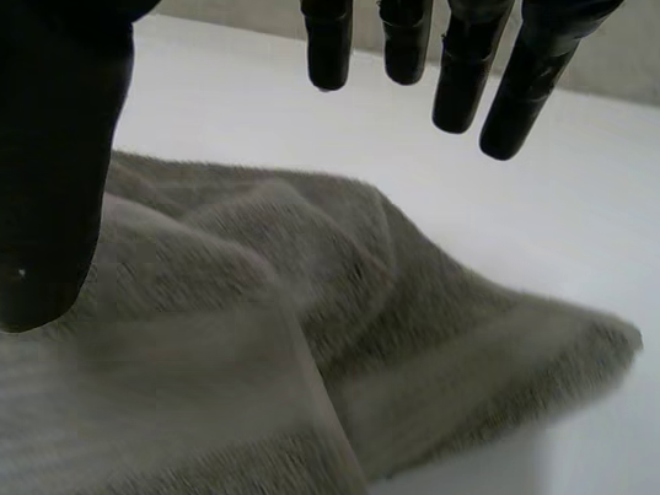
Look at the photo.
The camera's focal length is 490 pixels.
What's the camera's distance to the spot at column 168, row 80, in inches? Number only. 23.7
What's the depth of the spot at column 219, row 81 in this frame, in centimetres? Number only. 60.1
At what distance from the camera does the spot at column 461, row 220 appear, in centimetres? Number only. 41.7
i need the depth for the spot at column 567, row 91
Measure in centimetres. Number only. 63.7
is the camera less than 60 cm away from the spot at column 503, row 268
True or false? true
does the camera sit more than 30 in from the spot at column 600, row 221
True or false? false
